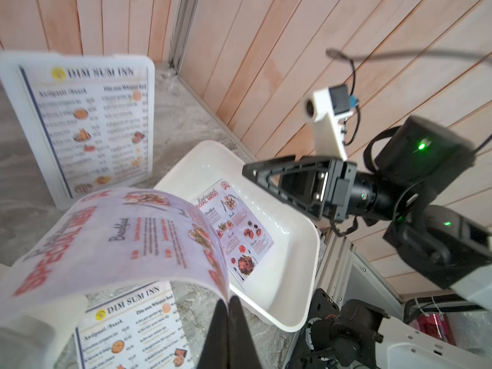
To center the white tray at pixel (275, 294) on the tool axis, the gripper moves 10.1 centimeters right and 30.0 centimeters down.
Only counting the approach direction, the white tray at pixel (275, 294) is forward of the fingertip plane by 23.7 centimeters.
